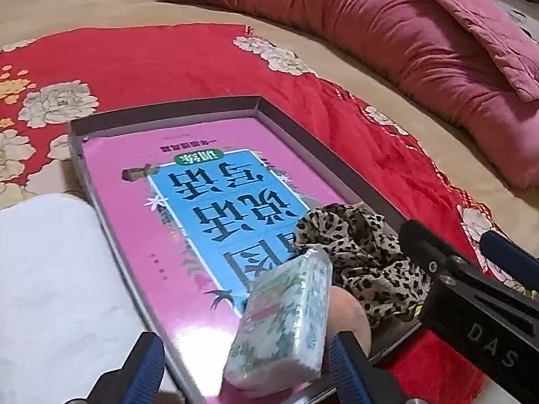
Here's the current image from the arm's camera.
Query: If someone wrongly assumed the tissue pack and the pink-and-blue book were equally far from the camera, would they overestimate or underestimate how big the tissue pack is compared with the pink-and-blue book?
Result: overestimate
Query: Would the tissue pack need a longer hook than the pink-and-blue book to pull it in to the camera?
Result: no
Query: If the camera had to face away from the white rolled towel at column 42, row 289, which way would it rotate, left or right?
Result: right
